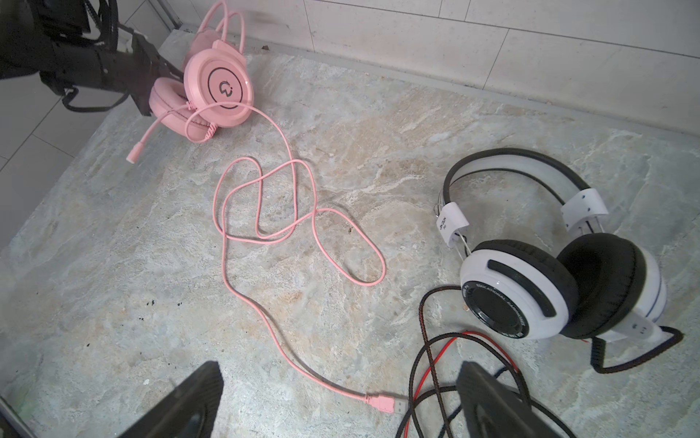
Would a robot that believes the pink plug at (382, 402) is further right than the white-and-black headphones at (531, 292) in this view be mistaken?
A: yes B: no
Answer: A
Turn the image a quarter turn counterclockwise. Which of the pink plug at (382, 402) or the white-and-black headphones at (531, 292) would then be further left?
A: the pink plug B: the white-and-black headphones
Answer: B
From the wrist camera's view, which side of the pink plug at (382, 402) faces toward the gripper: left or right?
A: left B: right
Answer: A
